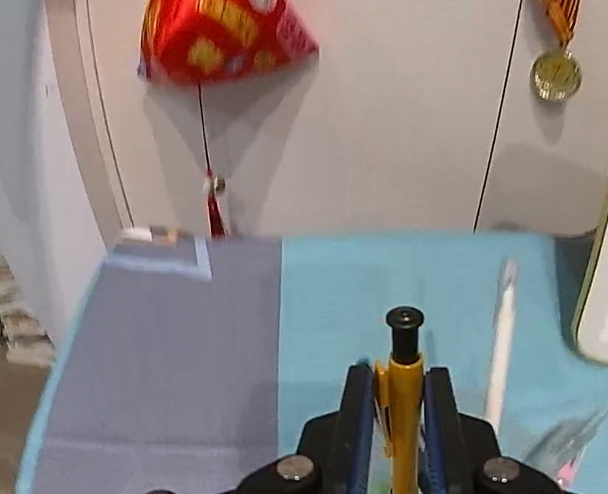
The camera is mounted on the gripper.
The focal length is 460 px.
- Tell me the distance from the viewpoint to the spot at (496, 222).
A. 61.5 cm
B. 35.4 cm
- A. 61.5 cm
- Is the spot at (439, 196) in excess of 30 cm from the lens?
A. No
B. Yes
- B. Yes
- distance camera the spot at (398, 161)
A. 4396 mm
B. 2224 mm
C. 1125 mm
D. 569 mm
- D. 569 mm
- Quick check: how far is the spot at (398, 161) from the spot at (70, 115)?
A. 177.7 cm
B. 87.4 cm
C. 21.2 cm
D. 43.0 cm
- D. 43.0 cm
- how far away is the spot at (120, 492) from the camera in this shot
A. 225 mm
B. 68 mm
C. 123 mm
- A. 225 mm
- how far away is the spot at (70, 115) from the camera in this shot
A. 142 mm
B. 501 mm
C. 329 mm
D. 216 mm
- B. 501 mm
